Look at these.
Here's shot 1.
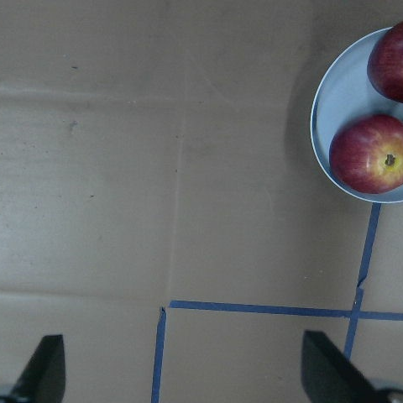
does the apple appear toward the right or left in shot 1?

right

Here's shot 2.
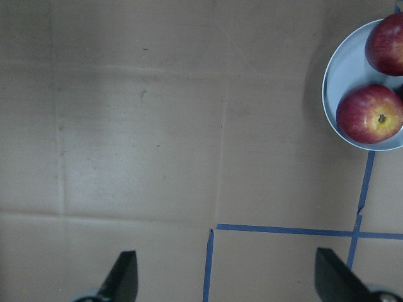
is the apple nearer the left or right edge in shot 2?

right

